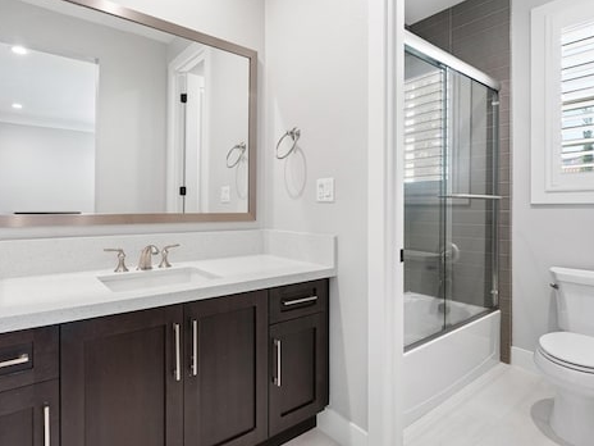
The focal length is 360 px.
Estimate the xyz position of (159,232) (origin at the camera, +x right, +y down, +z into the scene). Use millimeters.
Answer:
(-706, 48, 1765)

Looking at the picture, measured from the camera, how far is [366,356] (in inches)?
65.7

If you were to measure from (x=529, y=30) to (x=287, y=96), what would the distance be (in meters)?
1.77

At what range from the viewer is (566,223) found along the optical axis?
2453mm

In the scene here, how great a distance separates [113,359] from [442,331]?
6.13 feet

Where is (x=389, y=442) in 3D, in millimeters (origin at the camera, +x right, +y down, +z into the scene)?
(379, 923, 1617)

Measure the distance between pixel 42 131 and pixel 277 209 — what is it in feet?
4.02

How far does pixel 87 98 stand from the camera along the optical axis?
1531mm

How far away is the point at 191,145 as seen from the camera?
1881 mm

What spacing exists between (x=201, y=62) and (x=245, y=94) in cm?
31

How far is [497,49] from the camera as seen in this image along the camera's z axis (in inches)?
105

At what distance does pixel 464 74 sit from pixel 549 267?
4.51ft

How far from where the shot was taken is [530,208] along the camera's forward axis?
102 inches

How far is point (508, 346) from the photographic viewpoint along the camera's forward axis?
8.88ft

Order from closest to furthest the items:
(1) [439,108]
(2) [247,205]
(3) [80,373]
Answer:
(3) [80,373] → (2) [247,205] → (1) [439,108]

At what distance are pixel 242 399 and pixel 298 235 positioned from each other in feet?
2.74

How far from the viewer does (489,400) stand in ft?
7.33

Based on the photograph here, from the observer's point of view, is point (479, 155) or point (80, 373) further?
point (479, 155)

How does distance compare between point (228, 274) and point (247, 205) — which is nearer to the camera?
point (228, 274)

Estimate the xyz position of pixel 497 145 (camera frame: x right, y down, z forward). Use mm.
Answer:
(1411, -561, 2728)

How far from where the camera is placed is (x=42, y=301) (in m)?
1.02

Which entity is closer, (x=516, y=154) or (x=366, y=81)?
(x=366, y=81)

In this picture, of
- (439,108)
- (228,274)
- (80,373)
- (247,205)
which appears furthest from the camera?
(439,108)
